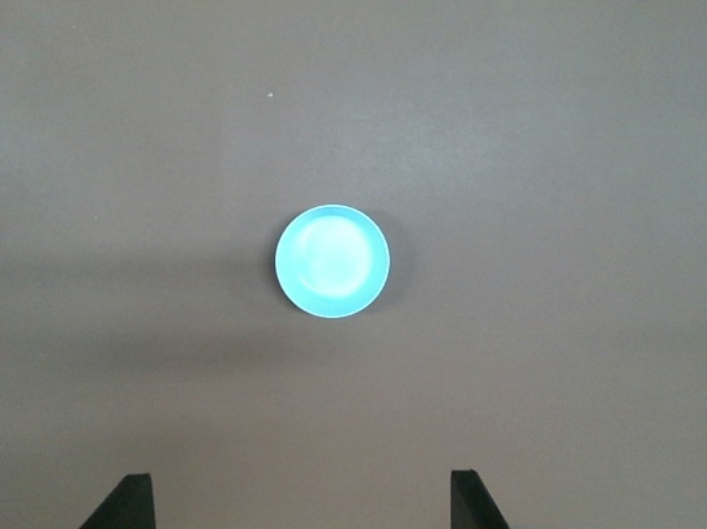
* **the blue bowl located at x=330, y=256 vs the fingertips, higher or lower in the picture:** higher
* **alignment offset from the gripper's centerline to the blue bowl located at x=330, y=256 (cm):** right: 1, then up: 6
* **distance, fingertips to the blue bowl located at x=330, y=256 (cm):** 42
